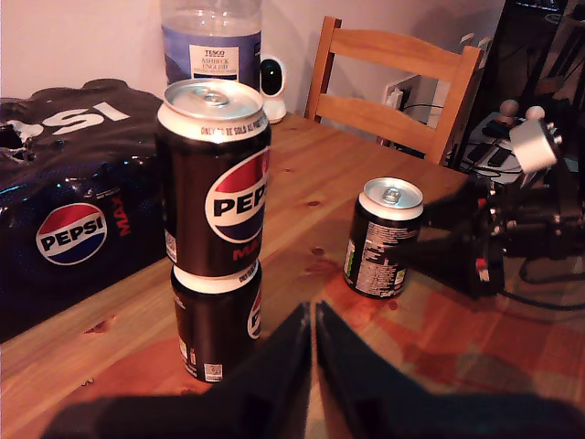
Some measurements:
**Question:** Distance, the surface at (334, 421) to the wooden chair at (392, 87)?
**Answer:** About 1461 millimetres, straight-line.

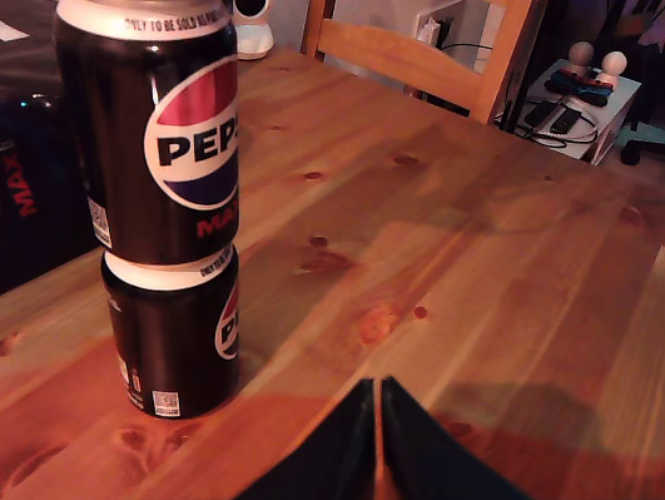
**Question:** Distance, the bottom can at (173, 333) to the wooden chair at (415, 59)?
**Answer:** About 656 millimetres, straight-line.

